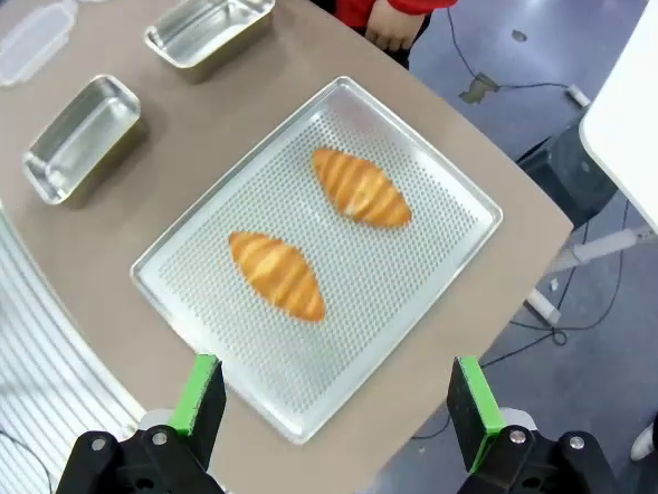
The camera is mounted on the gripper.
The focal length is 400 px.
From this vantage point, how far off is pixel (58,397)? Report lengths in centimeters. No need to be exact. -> 58 centimeters, roughly.
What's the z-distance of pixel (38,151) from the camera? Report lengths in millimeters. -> Its depth is about 479 millimeters.
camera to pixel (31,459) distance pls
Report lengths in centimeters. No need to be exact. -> Roughly 54 centimeters.
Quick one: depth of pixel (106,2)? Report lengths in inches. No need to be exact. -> Around 23 inches.
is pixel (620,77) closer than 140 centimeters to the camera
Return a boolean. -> True
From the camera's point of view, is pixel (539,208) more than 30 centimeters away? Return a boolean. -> True
